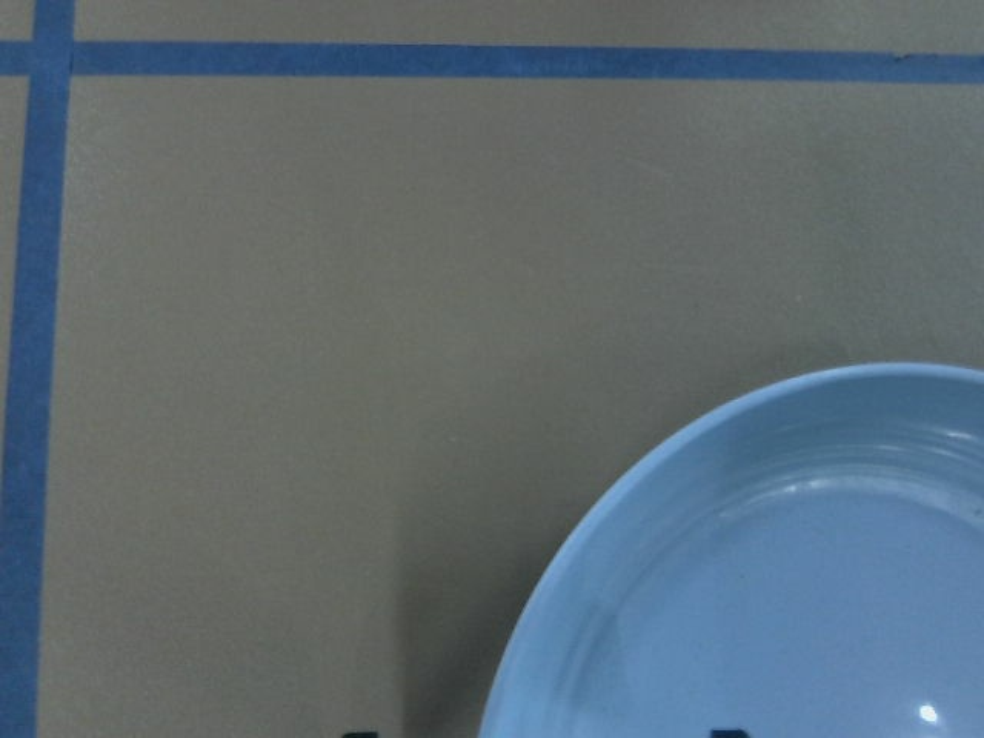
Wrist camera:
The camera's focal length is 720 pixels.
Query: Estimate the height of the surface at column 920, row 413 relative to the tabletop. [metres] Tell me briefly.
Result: It's 0.021 m up.
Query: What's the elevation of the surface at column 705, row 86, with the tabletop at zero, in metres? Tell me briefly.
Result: Its height is 0.000 m.
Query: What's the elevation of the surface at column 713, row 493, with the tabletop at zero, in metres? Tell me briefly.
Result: It's 0.016 m up.
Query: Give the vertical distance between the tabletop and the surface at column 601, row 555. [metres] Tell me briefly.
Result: Its height is 0.023 m.
